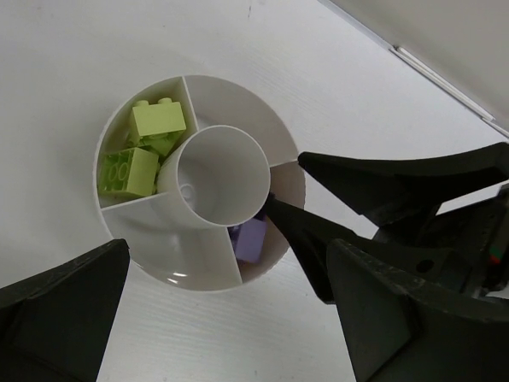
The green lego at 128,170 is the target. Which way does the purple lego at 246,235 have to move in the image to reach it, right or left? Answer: Left.
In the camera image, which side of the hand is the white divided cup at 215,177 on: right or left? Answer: Left.
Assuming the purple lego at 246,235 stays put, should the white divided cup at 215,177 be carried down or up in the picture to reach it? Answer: Down.
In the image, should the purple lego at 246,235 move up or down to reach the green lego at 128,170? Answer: Up.
